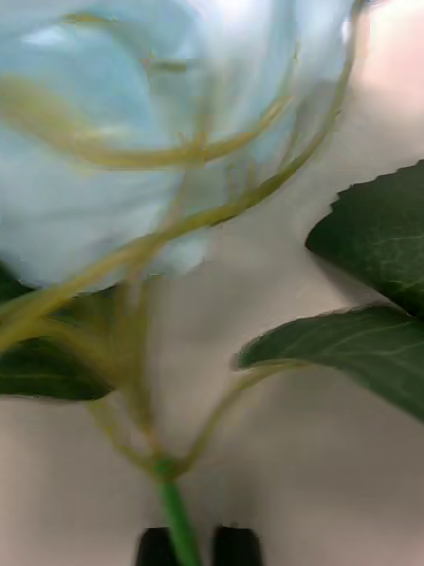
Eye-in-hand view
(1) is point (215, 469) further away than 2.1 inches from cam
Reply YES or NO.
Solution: YES
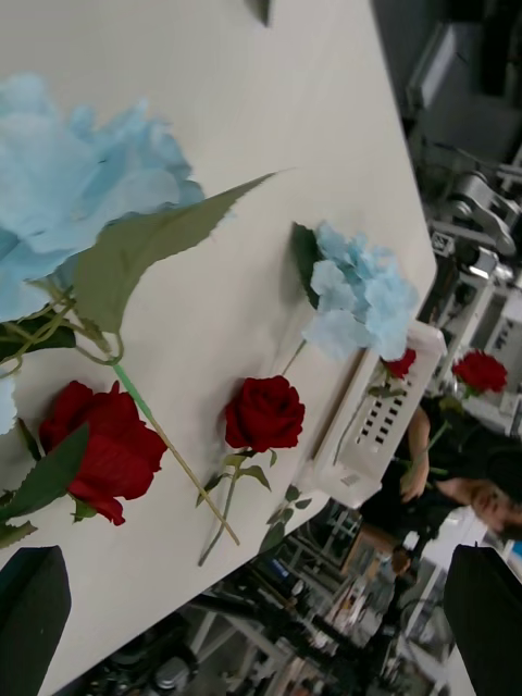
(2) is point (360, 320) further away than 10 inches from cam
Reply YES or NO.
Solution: YES
